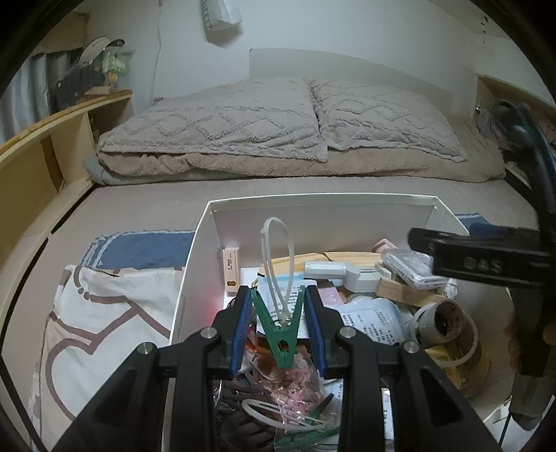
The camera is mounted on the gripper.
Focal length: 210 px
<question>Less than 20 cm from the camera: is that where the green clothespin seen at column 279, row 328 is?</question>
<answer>yes</answer>
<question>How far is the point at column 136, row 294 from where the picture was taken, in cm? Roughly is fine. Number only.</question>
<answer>23</answer>
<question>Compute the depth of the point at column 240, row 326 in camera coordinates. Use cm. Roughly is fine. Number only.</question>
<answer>9</answer>
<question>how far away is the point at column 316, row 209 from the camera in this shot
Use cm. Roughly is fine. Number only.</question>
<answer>24</answer>
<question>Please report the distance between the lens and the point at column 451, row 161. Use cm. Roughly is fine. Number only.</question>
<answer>57</answer>
